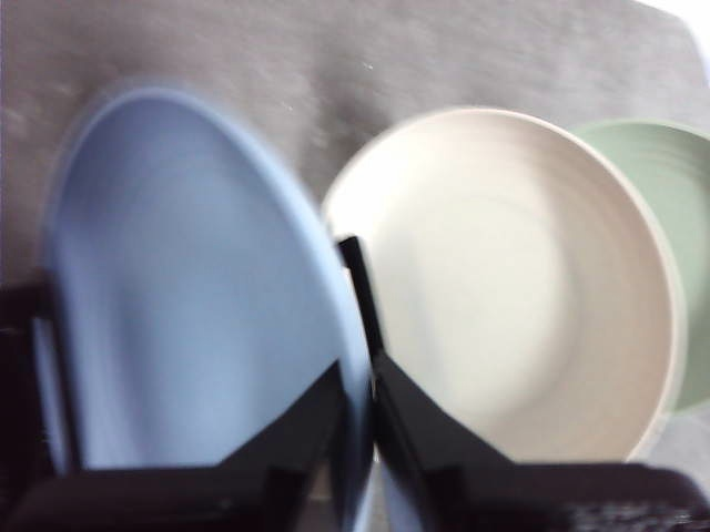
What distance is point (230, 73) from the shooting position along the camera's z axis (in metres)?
0.35

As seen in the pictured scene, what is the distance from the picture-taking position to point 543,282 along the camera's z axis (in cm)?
25.9

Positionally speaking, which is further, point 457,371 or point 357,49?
point 357,49

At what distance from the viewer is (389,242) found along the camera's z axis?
295 millimetres

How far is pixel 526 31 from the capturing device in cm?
54.5

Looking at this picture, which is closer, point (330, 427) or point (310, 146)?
point (330, 427)

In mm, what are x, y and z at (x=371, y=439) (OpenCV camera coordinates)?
(2, 38, 112)

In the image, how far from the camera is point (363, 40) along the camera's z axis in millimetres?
422

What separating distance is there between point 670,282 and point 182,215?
0.659 ft

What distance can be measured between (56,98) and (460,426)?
0.990ft

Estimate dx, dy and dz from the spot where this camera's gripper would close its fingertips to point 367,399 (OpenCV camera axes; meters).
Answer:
(0.000, 0.000, -0.011)

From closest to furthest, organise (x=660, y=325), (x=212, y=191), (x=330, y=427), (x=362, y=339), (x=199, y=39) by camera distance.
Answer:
(x=330, y=427)
(x=362, y=339)
(x=212, y=191)
(x=660, y=325)
(x=199, y=39)

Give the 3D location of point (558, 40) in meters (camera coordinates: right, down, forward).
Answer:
(0.219, -0.254, 0.568)

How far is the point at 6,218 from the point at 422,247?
22.2 centimetres

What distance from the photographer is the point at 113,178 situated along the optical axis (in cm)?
20.1

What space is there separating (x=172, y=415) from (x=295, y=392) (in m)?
0.07

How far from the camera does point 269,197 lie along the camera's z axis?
0.15 metres

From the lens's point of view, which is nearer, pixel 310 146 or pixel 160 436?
pixel 160 436

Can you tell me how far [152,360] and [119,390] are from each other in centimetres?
2.5

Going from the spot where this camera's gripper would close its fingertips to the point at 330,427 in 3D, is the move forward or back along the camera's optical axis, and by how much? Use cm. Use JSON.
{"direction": "back", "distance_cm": 3.2}

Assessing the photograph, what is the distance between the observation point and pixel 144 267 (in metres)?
0.20

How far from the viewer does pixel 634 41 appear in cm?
62.5

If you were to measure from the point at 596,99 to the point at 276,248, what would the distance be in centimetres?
53.9

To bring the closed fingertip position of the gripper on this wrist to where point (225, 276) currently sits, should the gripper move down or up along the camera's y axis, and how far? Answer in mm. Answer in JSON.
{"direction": "up", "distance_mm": 26}

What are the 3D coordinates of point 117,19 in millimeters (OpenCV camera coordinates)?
(-154, -155, 317)

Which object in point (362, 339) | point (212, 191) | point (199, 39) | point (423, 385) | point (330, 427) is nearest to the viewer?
point (330, 427)

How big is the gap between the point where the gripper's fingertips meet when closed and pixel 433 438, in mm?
39
